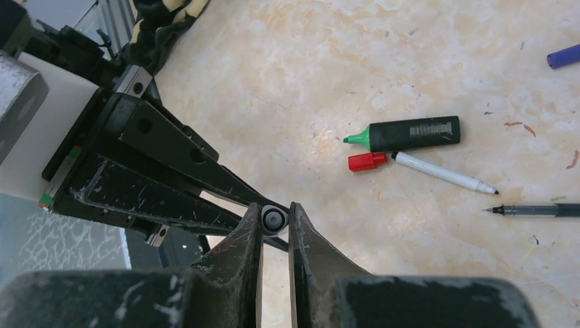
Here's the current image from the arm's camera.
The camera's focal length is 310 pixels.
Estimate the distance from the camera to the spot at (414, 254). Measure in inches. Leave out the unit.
10.1
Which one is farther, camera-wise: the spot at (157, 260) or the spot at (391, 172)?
spot at (157, 260)
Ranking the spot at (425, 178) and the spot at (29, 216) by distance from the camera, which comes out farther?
spot at (29, 216)
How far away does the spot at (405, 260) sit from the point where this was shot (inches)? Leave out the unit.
10.2
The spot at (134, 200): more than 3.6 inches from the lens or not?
Yes.
